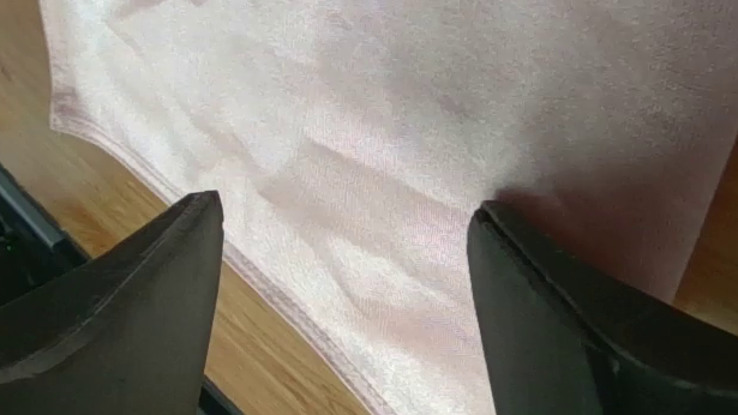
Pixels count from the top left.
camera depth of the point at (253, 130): 21.5 cm
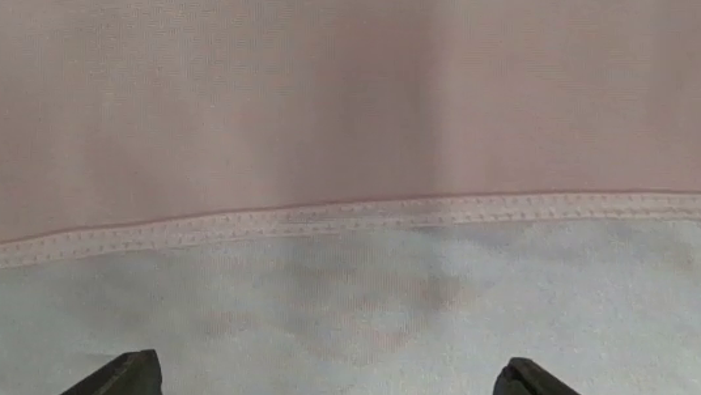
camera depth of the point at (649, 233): 22.2 cm
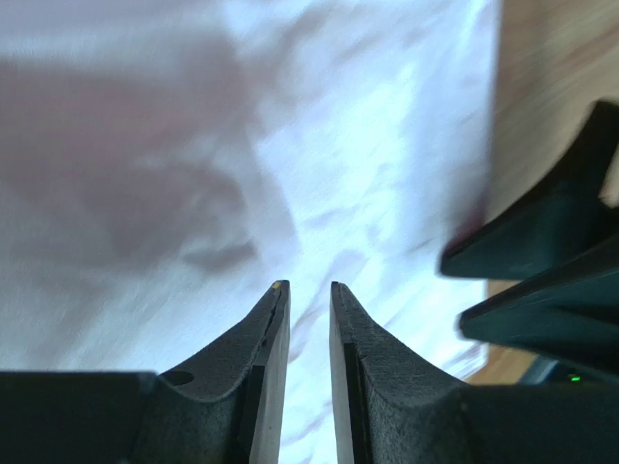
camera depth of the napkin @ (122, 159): 13.4 cm
